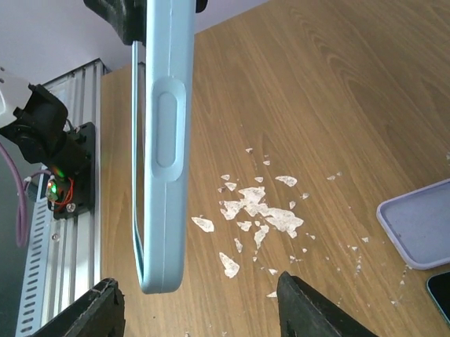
What translation, sideways and vertical only, points the jaws at the light blue phone case at pixel (170, 25), in metres? Answer: left: 0.008 metres, then up: 0.075 metres
Along the approach vector, what's the offset from the TCP to the light blue phone case at pixel (170, 25), in metres? Answer: roughly 0.013 metres
